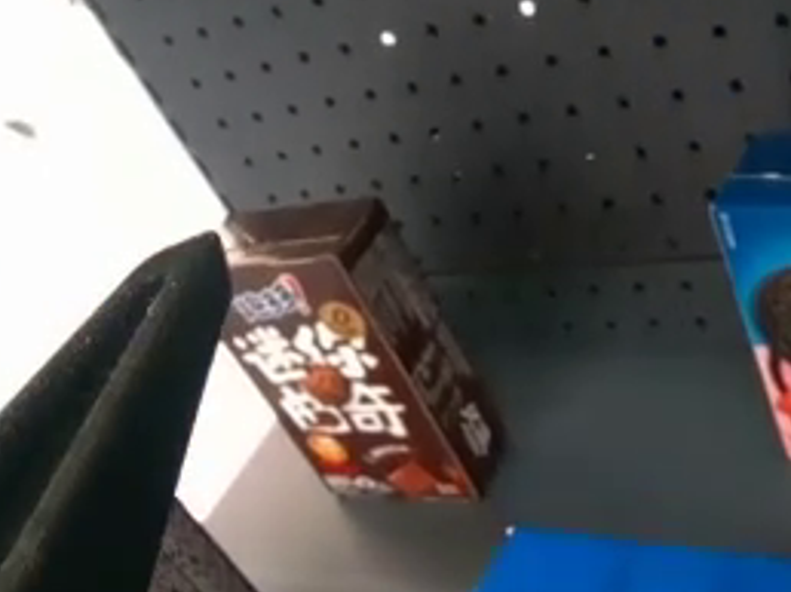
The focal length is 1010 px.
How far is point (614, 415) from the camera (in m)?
0.489
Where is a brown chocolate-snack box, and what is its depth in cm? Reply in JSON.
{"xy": [338, 338], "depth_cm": 43.5}
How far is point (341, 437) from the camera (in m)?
0.489
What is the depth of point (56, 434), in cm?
9.1
